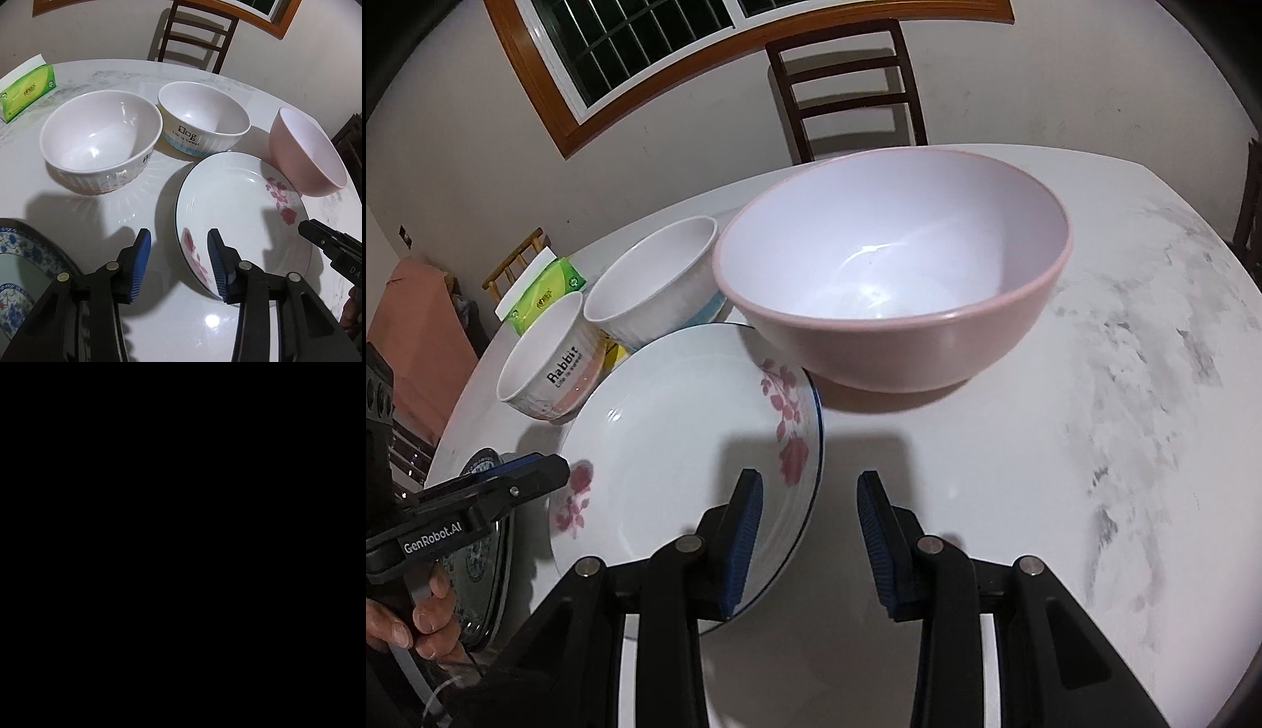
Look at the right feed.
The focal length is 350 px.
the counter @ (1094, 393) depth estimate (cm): 12.9
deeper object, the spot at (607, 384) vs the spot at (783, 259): spot at (607, 384)
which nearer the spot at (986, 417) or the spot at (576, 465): spot at (986, 417)
